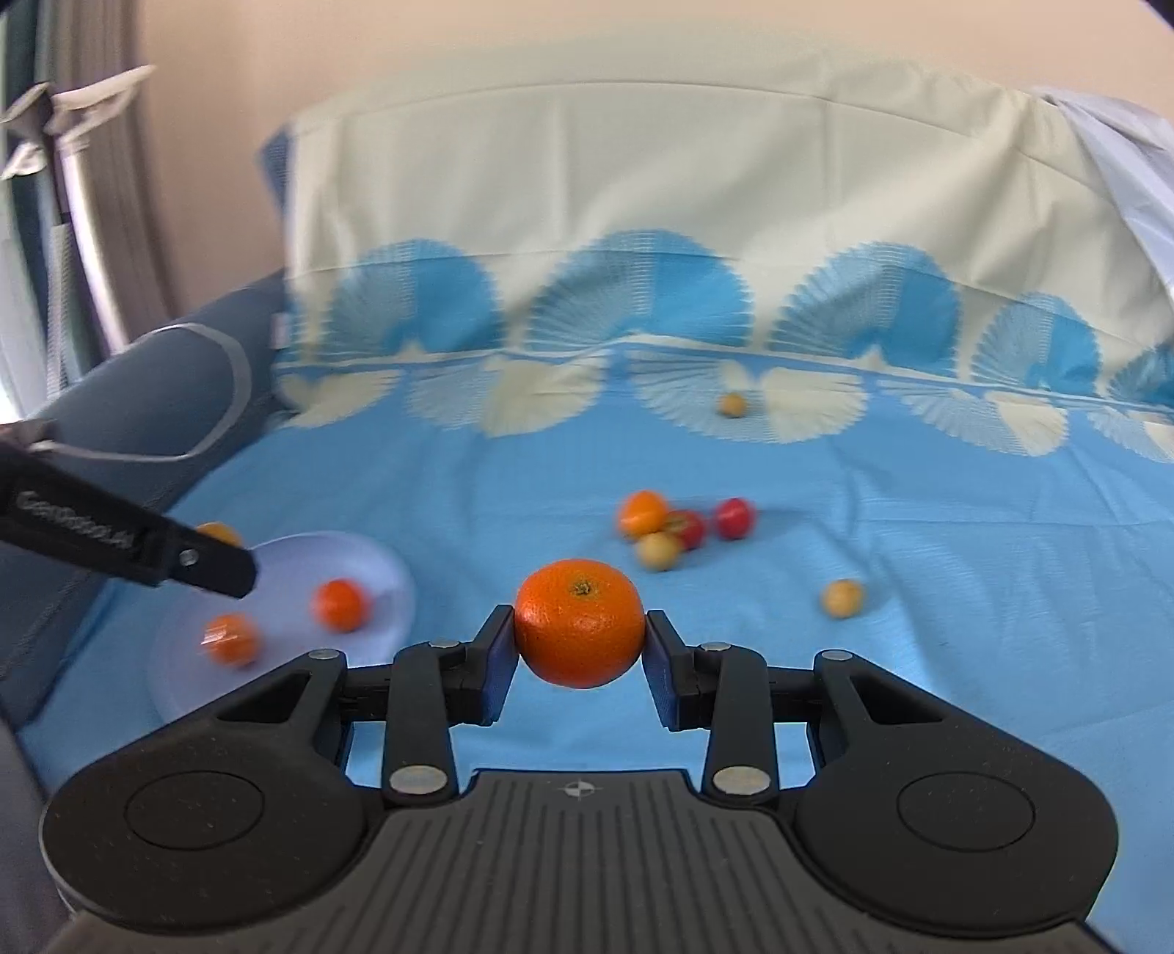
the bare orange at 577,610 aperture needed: 3 cm
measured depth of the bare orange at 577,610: 12 cm
